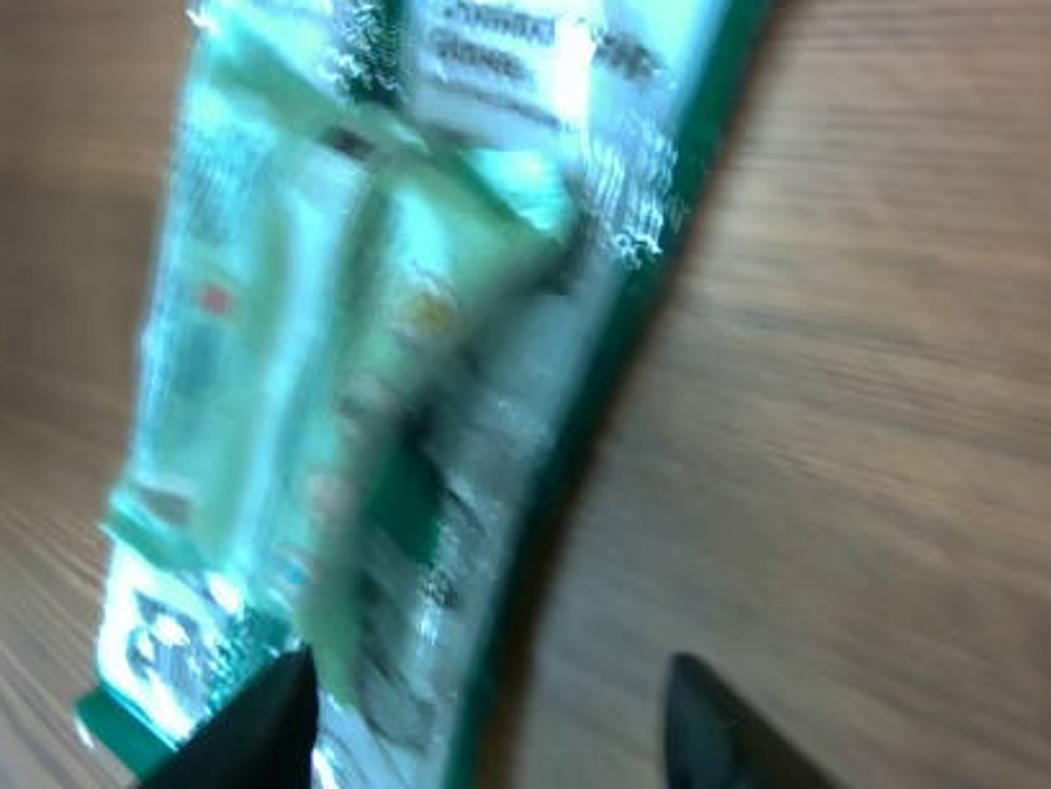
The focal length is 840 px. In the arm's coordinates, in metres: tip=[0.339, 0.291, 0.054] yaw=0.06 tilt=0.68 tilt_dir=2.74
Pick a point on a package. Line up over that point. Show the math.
Package: at (546, 42)
Spot straight below the gripper: (712, 541)
Error right in the picture ≈ -0.027 m
Error up in the picture ≈ 0.086 m
Picture right, in the arm's axes = (cos(yaw), sin(yaw)) = (cos(0.06), sin(0.06)) = (0.998, 0.060)
Picture up, in the arm's axes = (-sin(yaw), cos(yaw)) = (-0.060, 0.998)
Move = error right * picture right + error up * picture up = -0.027 * (0.998, 0.060) + 0.086 * (-0.060, 0.998) = (-0.032, 0.084) m
New position = tip + move = (0.339, 0.291) + (-0.032, 0.084) = (0.307, 0.375) m
Length of the move = sqrt((-0.032)^2 + 0.084^2) = 0.090 m
Lined up before moving (within 0.02 m)? 0.090 >= 0.02, so no
